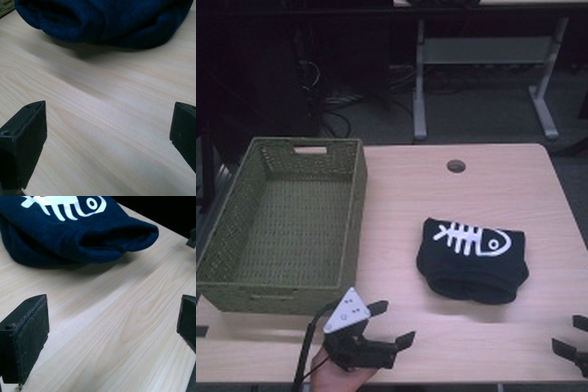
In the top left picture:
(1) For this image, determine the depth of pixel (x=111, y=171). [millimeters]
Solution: 128 mm
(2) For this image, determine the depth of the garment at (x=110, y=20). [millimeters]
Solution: 167 mm
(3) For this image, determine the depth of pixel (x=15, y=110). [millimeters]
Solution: 187 mm
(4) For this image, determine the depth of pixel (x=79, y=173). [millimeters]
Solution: 132 mm
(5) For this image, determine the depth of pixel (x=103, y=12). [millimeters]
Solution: 169 mm
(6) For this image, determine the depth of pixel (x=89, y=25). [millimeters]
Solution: 159 mm
